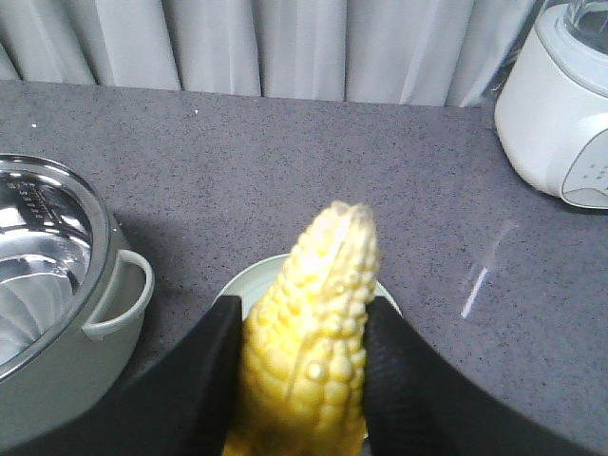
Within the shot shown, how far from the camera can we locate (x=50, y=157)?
633mm

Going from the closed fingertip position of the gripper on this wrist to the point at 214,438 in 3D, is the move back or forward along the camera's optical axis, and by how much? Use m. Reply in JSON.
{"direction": "back", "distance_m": 0.029}

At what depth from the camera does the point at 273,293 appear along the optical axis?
11.5 centimetres

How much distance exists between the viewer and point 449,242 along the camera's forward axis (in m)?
0.561

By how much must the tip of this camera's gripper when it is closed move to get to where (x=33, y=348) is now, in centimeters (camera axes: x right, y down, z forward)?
(-18.9, 6.5, 21.2)

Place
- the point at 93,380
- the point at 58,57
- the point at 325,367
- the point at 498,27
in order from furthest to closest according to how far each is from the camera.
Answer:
1. the point at 58,57
2. the point at 498,27
3. the point at 93,380
4. the point at 325,367

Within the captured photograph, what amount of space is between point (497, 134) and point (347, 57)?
0.241 m

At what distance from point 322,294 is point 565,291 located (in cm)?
50.9

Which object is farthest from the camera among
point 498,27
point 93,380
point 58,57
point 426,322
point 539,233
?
point 58,57

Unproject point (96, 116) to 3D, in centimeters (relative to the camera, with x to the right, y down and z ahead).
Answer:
(-30.1, -14.1, 69.1)

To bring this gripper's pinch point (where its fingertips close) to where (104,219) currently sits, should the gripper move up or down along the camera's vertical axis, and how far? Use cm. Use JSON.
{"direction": "up", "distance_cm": 2.4}

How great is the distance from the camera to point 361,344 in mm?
109

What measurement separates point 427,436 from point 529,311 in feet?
1.626

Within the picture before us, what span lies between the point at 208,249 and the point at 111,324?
7.88 inches

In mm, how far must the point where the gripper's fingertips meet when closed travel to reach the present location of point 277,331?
15

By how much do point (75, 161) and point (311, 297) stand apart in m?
0.611

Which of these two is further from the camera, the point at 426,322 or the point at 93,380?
the point at 426,322

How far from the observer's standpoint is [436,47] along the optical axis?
0.655 meters

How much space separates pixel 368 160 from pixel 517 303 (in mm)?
262

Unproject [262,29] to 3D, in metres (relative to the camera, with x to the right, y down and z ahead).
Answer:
(-0.057, -0.259, 0.667)

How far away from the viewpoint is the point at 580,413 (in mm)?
440

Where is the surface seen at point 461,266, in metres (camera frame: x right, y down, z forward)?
(0.182, 0.062, 0.540)

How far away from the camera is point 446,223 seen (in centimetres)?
57.8

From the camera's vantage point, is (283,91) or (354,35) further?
(283,91)

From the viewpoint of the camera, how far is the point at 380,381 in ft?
0.328

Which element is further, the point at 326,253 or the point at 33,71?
the point at 33,71

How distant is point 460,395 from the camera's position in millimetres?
74
